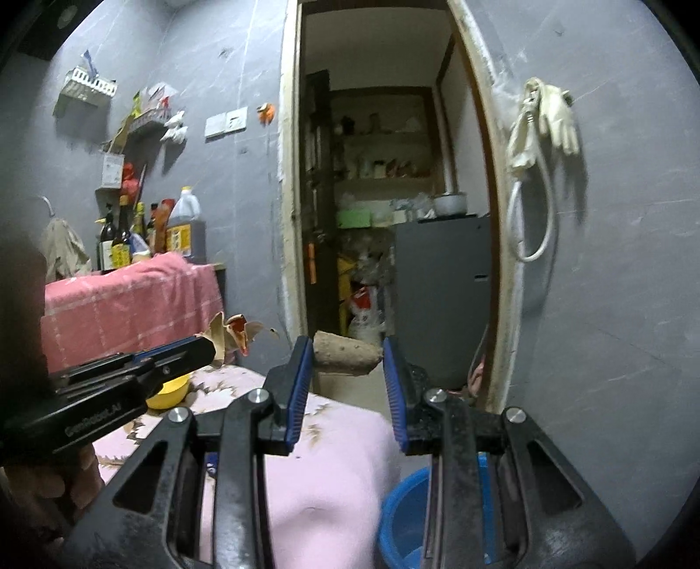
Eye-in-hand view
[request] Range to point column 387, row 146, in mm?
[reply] 1915 millimeters.
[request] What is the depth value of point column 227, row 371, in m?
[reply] 0.518 meters.
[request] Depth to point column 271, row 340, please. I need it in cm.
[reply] 84.8 centimeters.
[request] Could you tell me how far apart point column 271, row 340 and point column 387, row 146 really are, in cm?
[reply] 173.5 centimeters.
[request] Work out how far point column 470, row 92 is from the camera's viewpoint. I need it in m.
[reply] 1.112 meters.
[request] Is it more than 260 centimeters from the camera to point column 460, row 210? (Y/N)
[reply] N.
